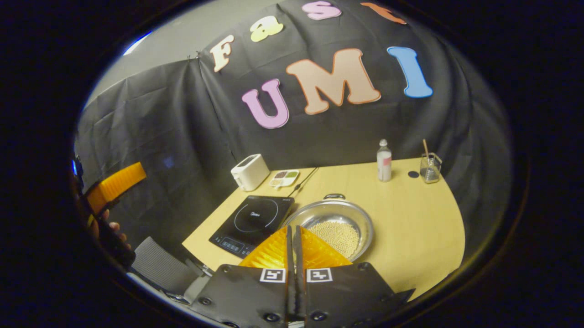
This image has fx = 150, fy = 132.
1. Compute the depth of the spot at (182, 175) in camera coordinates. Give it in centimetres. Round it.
76
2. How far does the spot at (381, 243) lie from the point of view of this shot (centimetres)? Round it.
30
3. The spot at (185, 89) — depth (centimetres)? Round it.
65
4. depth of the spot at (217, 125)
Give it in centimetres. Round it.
90
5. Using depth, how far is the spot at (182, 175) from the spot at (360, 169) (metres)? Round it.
1.07
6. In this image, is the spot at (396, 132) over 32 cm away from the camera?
Yep.
